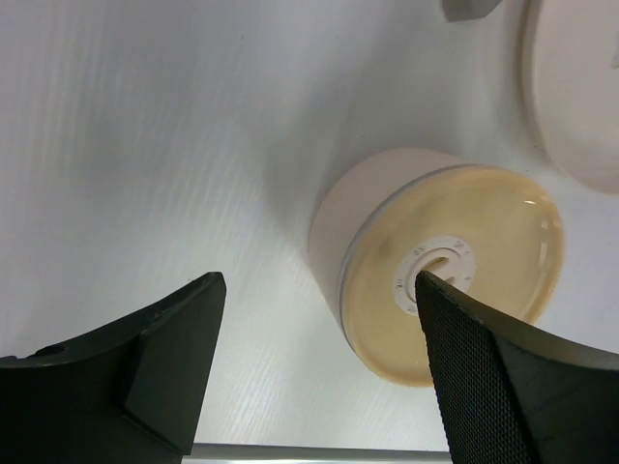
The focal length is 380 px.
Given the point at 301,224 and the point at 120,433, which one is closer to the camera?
the point at 120,433

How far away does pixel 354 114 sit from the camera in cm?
20.4

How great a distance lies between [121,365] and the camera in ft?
0.251

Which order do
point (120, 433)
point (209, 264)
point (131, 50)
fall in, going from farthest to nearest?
point (209, 264) → point (131, 50) → point (120, 433)

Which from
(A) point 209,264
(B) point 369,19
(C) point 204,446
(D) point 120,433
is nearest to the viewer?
(D) point 120,433

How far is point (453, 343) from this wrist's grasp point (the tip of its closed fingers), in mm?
58

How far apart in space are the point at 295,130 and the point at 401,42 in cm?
7.2

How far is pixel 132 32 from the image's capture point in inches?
6.43

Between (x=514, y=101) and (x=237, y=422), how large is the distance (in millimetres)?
278

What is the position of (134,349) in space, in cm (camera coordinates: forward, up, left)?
(8.2, -2.6, 3.9)

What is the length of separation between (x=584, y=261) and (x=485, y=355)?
275mm

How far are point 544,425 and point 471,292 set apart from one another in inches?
4.82

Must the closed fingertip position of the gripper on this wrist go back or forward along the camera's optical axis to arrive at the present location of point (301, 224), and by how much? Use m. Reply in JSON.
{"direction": "forward", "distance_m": 0.071}

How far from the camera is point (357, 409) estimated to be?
29.1cm

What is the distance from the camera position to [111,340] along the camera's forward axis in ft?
0.269

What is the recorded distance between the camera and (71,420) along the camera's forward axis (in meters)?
0.062

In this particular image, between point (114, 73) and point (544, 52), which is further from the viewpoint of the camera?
point (544, 52)

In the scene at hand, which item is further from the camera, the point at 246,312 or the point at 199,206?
the point at 246,312

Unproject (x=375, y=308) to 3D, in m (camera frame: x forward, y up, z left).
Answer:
(0.166, -0.033, -0.027)

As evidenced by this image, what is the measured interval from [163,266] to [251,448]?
16.1cm

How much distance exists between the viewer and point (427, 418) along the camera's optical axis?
318 mm

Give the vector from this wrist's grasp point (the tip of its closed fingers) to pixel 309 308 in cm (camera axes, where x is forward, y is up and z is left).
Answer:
(9.5, -3.0, 0.4)

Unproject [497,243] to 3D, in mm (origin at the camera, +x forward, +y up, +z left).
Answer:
(173, -5, -84)

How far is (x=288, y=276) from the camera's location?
0.230 metres

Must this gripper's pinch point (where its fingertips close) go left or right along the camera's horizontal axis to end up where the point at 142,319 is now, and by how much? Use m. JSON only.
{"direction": "left", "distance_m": 0.045}

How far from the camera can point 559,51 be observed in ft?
0.714

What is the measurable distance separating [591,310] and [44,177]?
40.6 centimetres
